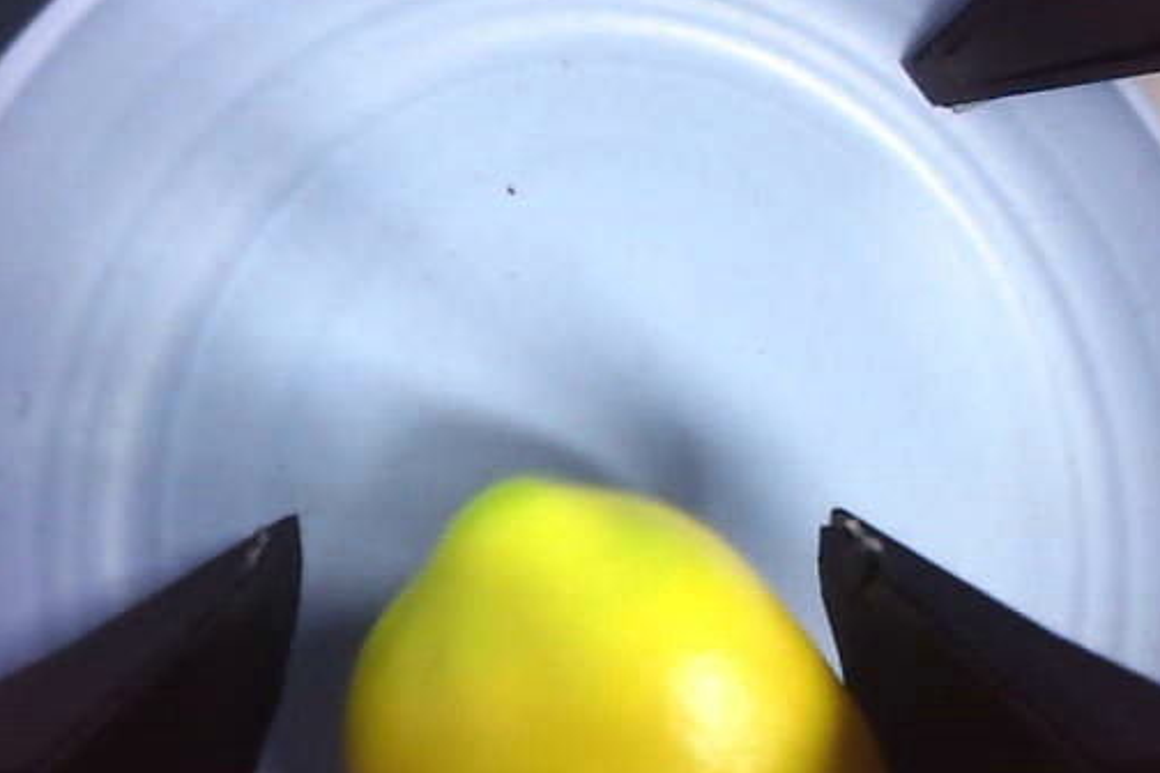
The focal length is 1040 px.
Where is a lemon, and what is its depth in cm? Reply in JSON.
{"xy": [615, 702], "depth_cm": 9.5}
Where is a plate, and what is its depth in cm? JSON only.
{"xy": [571, 132], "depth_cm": 16.9}
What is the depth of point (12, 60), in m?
0.12
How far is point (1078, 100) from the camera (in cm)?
17.7
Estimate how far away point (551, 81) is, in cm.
16.7
